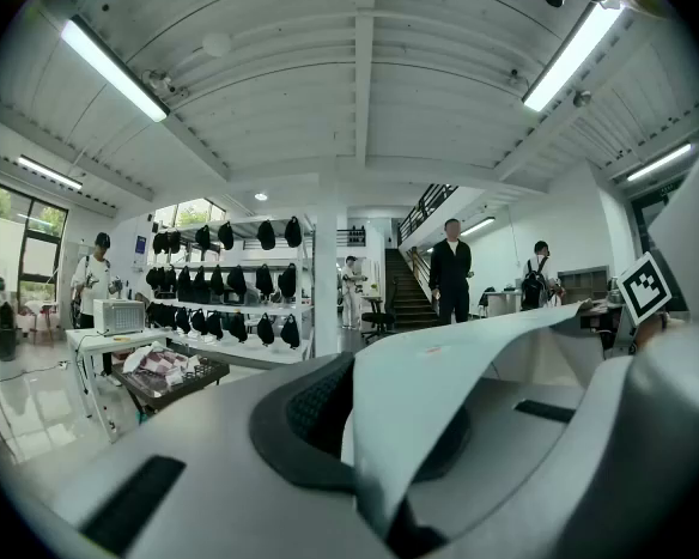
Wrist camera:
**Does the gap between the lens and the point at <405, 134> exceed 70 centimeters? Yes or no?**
yes

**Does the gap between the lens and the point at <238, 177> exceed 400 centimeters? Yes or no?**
no

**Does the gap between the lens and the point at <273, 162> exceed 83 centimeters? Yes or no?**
yes

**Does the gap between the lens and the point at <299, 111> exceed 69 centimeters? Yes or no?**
yes

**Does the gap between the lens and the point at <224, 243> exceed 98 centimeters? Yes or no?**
yes

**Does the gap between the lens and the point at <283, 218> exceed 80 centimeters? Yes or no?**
yes

